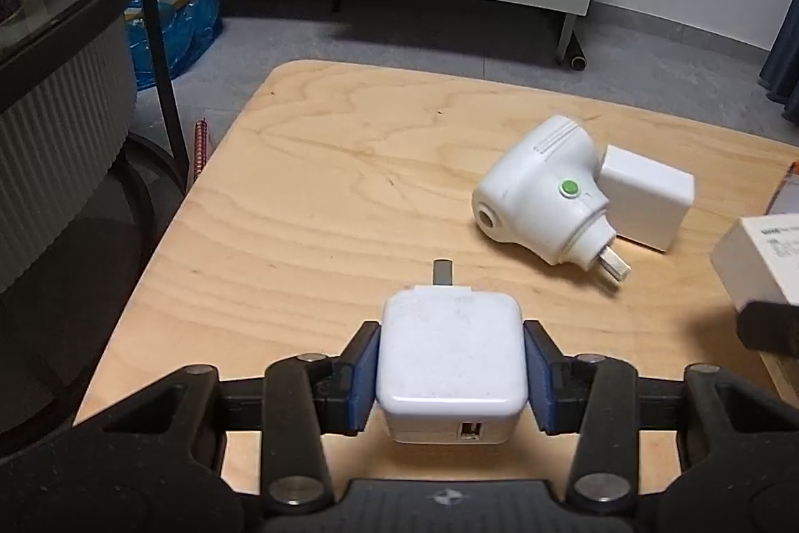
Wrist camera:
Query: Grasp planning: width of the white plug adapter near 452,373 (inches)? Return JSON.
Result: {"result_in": 1.5}
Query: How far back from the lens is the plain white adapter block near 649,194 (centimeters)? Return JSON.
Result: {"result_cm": 24.6}
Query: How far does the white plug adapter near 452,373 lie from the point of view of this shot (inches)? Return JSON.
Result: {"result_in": 5.1}
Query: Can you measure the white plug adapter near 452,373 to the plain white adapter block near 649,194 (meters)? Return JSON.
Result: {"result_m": 0.161}
